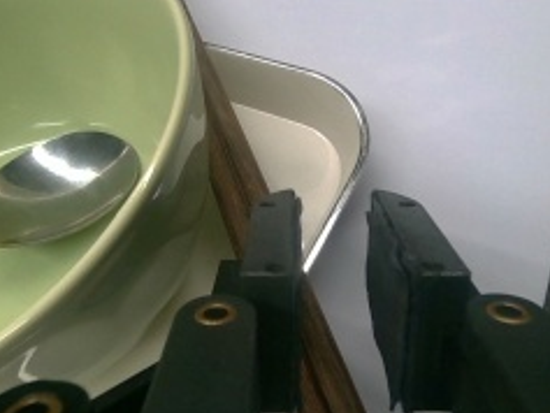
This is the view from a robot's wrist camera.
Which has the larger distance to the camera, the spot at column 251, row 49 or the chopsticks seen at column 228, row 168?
The spot at column 251, row 49 is the more distant one.

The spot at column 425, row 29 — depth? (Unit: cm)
Depth: 18 centimetres.

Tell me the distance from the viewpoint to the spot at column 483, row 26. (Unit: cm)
Roughly 18 centimetres.

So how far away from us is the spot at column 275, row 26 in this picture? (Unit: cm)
Roughly 20 centimetres.

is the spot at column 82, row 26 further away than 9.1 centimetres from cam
yes

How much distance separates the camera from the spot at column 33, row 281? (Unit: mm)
Close to 145 millimetres.

